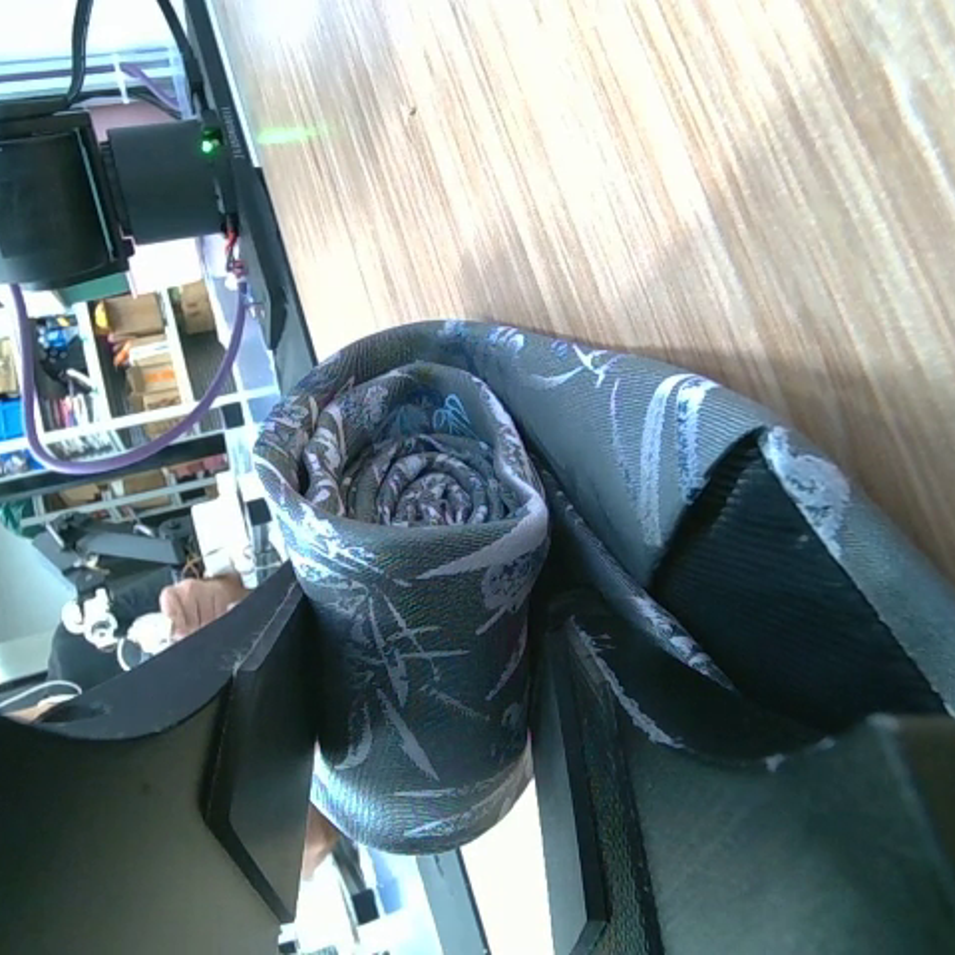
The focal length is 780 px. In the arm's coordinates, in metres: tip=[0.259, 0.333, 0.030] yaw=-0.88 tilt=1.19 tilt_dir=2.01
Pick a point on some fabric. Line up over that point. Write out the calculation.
Fabric: at (424, 462)
Spot straight below the gripper: (542, 538)
Offset right in the image ≈ -0.004 m
Offset up in the image ≈ 0.023 m
Image right, in the arm's axes = (cos(yaw), sin(yaw)) = (cos(-0.88), sin(-0.88)) = (0.637, -0.771)
Image up, in the arm's axes = (-sin(yaw), cos(yaw)) = (0.771, 0.637)
Move = offset right × image right + offset up × image up = -0.004 × (0.637, -0.771) + 0.023 × (0.771, 0.637) = (0.015, 0.018) m
Goal = tip + move = (0.259, 0.333) + (0.015, 0.018) = (0.274, 0.351) m
Length of the move = √(0.015² + 0.018²) = 0.023 m
Already lined up (within 0.02 m)? 0.023 ≥ 0.02, so no
